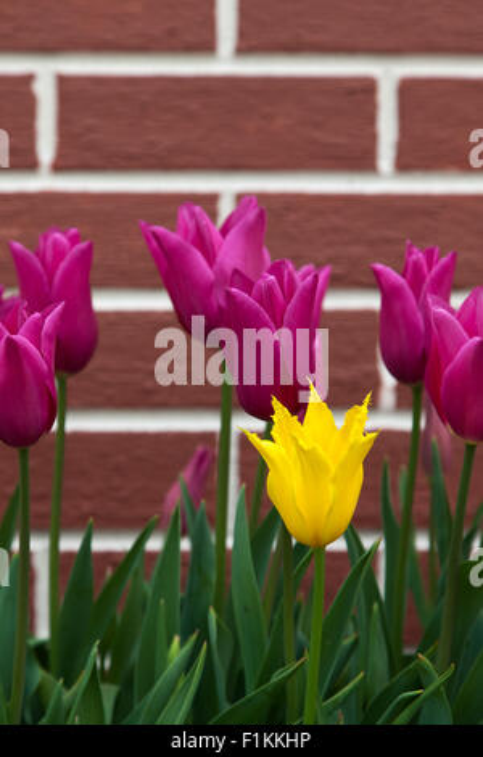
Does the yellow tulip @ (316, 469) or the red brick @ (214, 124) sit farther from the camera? The red brick.
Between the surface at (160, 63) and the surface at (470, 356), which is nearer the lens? The surface at (470, 356).
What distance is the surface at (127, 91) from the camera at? Around 97.2 centimeters.
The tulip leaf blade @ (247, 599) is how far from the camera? Around 70.1 centimeters.
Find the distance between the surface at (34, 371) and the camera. Around 60.9 centimeters.
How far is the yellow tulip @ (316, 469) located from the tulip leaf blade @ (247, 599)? Around 15.9 centimeters.
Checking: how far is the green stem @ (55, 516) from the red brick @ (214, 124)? Around 36.1 centimeters.
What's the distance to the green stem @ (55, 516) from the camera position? Around 72.1 centimeters.
